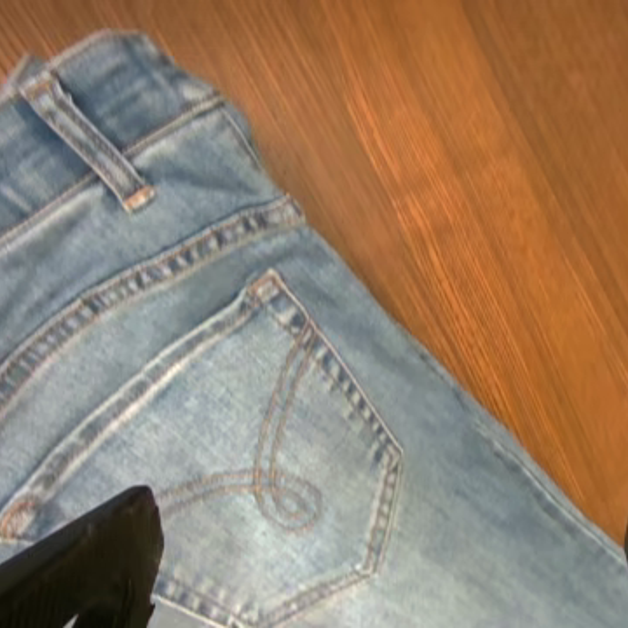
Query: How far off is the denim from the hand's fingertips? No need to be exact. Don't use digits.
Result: Twenty-one centimetres.
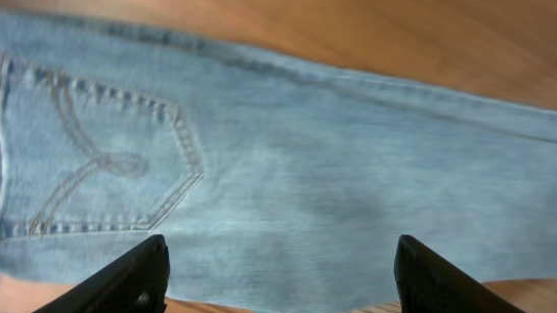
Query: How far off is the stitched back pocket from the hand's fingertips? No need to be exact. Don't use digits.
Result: Twenty-four centimetres.
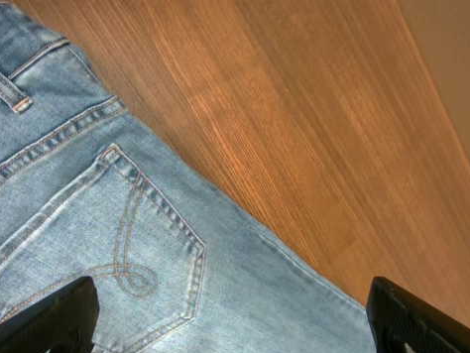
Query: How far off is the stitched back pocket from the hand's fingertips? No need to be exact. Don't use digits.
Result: Twenty centimetres.
